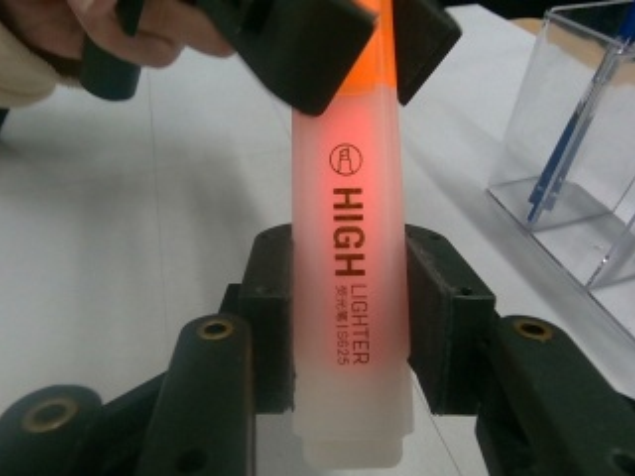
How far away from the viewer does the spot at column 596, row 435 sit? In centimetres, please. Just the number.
4.9
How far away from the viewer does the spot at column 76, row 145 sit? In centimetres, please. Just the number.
28.9
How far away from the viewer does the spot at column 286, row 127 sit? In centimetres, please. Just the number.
31.0
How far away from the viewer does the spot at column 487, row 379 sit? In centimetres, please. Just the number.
7.4
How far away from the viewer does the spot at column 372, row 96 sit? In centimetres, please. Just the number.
8.7
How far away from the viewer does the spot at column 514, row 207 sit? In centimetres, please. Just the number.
24.1
